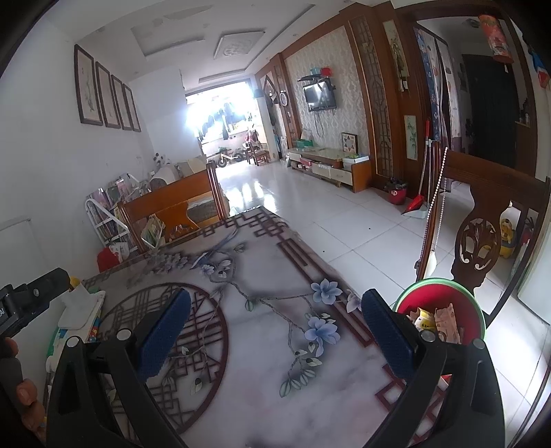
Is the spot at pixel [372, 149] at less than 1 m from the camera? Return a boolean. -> false
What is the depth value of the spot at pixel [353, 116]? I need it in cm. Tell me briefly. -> From the lens, the spot at pixel [353, 116] is about 238.3 cm away.
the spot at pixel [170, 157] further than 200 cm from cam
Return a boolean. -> true
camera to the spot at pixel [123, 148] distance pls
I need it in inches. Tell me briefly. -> From the viewpoint of this photo, the spot at pixel [123, 148] is 63.9 in away.
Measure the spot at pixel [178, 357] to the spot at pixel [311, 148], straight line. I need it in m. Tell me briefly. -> Going straight from the spot at pixel [178, 357] to the spot at pixel [311, 148] covers 3.677 m.
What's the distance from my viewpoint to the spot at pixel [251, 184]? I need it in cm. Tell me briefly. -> The z-distance from the camera to the spot at pixel [251, 184] is 370.9 cm.
